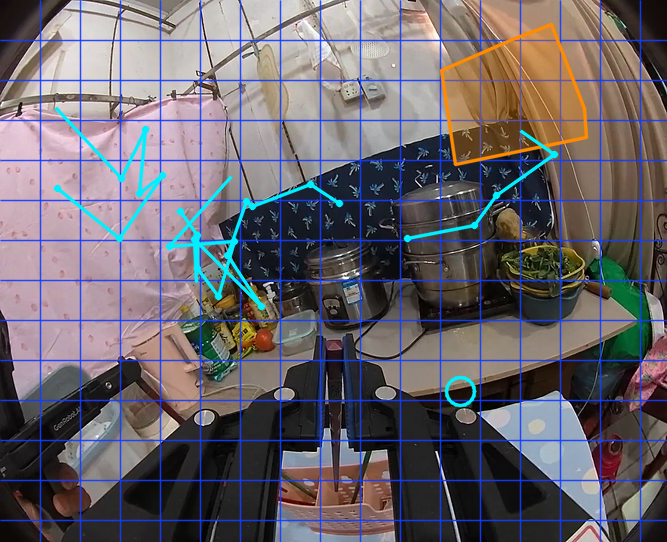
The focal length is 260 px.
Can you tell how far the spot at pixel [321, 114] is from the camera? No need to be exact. 970 millimetres.
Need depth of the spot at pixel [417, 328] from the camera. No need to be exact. 730 millimetres.
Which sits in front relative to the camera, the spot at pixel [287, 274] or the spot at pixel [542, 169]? The spot at pixel [542, 169].
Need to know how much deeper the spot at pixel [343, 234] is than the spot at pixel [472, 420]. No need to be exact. 980 millimetres.
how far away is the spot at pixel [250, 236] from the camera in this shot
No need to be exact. 1153 millimetres.
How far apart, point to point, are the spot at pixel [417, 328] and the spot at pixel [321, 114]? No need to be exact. 951 millimetres.
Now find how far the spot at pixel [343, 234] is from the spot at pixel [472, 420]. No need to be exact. 1006 millimetres.
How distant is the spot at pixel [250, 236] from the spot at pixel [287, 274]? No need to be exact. 254 millimetres.
